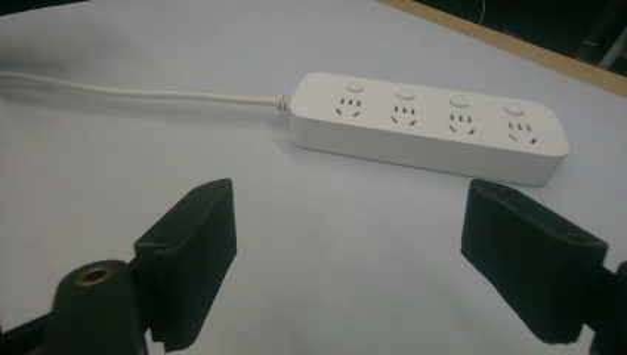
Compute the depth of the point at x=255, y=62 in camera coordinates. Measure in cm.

35.2 cm.

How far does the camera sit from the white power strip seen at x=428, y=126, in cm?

23.1 cm.

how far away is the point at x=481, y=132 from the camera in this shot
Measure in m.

0.228 m.

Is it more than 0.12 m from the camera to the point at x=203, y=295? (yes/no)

No.

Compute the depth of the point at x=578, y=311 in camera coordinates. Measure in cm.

6.8 cm.

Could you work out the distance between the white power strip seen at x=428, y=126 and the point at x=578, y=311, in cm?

17.8 cm.

